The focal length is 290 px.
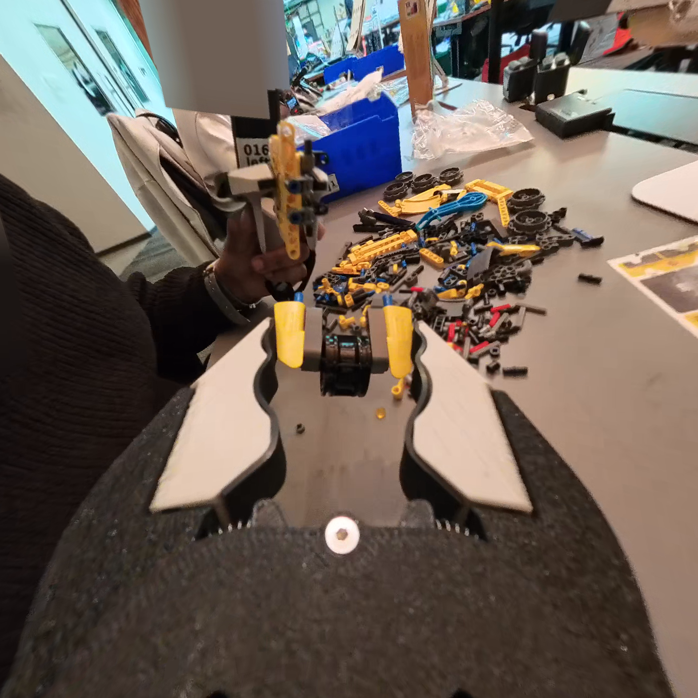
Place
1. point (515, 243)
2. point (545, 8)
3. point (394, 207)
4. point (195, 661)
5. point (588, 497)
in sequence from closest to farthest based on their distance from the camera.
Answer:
point (195, 661) < point (588, 497) < point (515, 243) < point (394, 207) < point (545, 8)

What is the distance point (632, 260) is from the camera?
0.249 metres

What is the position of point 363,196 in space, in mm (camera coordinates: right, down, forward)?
(27, -276, 531)

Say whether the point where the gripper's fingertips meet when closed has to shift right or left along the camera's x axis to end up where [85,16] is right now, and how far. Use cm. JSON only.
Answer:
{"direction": "left", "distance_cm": 320.6}

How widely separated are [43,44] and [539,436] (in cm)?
541.1

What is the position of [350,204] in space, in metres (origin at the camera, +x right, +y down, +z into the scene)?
(0.002, -0.257, 0.521)

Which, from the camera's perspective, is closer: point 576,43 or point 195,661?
point 195,661

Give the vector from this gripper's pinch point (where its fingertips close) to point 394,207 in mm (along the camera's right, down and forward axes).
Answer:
(68, -198, 289)

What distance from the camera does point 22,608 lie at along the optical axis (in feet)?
0.531

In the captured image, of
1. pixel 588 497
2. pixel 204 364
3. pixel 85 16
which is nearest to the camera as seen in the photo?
pixel 588 497

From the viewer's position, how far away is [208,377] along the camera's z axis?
0.312 ft

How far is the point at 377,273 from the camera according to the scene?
34.1cm

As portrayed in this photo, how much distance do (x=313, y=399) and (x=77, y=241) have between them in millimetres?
267

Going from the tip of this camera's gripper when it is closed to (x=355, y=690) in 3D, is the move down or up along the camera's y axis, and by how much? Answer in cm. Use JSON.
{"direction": "down", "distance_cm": 5.8}

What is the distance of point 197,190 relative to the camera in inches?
39.92

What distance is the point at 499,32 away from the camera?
47.51 inches

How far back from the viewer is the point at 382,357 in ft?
0.425

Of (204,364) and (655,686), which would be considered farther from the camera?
(204,364)

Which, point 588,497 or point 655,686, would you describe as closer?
point 655,686

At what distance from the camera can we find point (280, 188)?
172mm

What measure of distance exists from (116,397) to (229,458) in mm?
239

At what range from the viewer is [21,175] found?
298.0 cm

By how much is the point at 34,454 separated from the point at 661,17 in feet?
1.810

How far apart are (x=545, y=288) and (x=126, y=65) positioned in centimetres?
624.2

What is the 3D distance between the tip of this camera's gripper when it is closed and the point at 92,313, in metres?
0.243

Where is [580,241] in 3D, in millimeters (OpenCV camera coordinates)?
(223, -103, 282)

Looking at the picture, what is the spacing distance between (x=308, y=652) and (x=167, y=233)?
1291 mm
